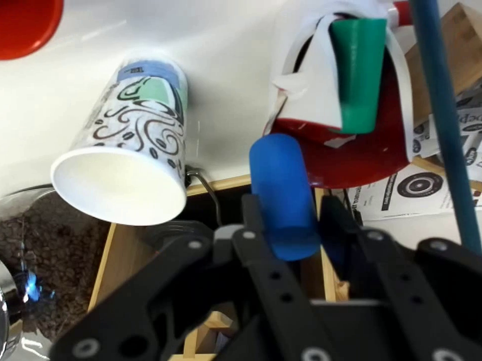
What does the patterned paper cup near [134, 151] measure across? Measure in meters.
0.07 m
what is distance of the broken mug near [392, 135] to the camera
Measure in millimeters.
221 mm
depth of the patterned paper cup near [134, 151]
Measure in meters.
0.22 m
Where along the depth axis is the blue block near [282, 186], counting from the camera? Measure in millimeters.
172 mm
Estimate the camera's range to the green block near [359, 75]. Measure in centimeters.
20 cm
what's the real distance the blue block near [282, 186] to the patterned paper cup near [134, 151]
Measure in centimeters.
9 cm
